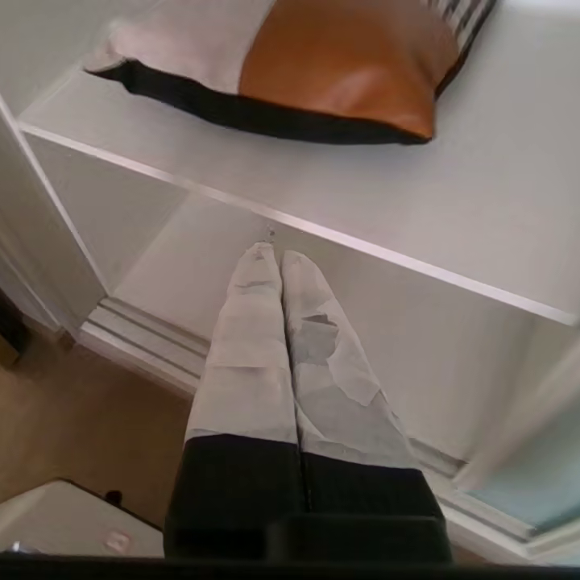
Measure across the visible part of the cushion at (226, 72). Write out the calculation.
Actual size ≈ 40.1 cm
Edges: (89, 72), (457, 72)
Apparent size = 457 − 89 = 368 px
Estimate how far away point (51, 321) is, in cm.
104.4
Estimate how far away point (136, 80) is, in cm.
58.8
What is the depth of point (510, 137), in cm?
54.2
